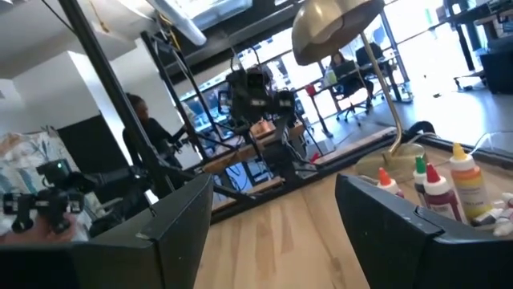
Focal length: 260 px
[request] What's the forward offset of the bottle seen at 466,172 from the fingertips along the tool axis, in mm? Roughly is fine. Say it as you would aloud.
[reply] Two hundred thirty-two millimetres
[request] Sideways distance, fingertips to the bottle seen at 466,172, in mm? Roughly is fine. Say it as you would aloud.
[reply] Two hundred eighty-six millimetres right
